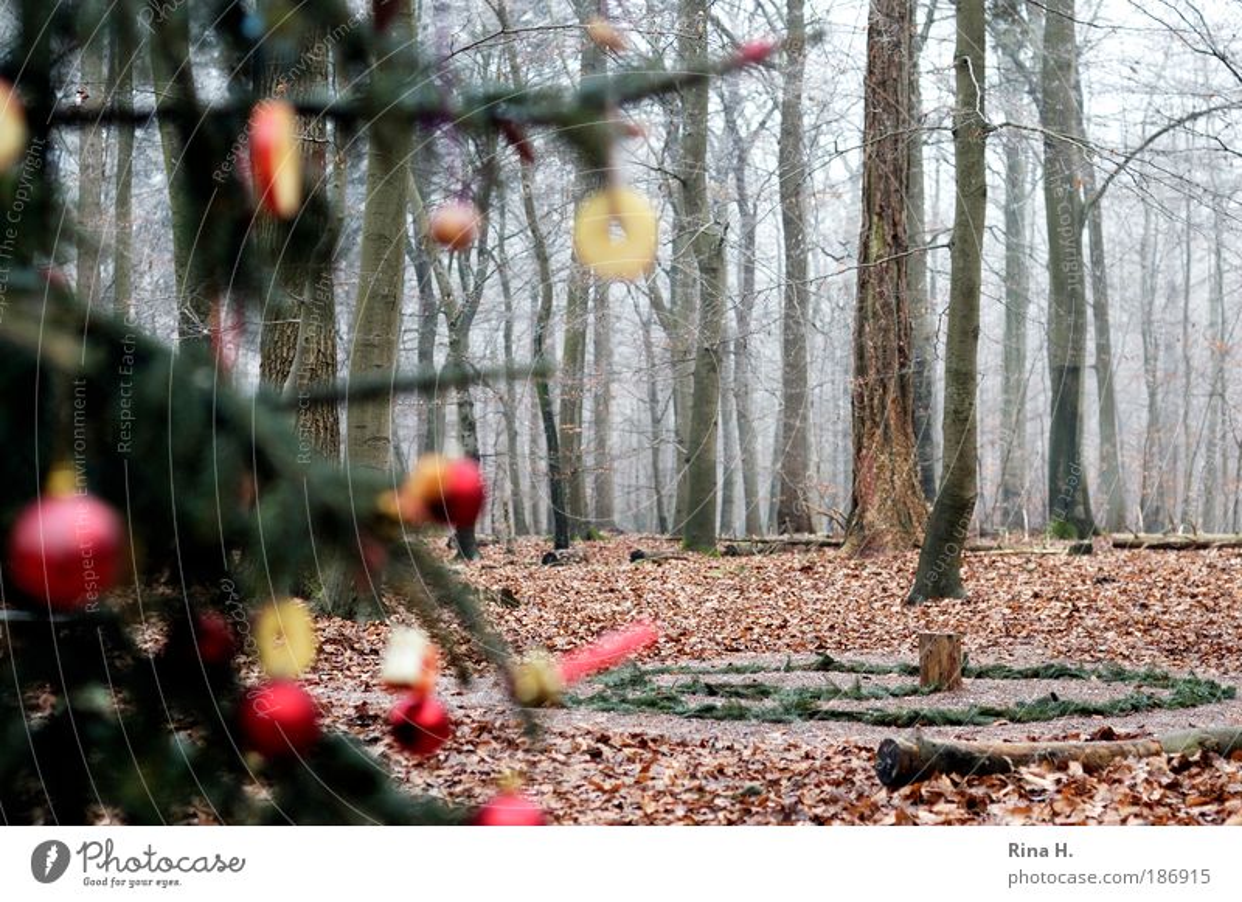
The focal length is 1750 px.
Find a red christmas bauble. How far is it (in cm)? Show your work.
Position in the image: (65, 550)
Opposite edges: (20, 589), (112, 509)
Apparent size = sqrt((112 - 20)^2 + (589 - 509)^2) = 122 px
Actual size: about 6.0 cm
Depth = focal length * actual size / apparent size = 1750 * 6.0 / 122 = 86.1 cm
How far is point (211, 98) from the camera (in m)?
0.984
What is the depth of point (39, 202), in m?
0.912
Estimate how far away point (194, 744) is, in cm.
89.6
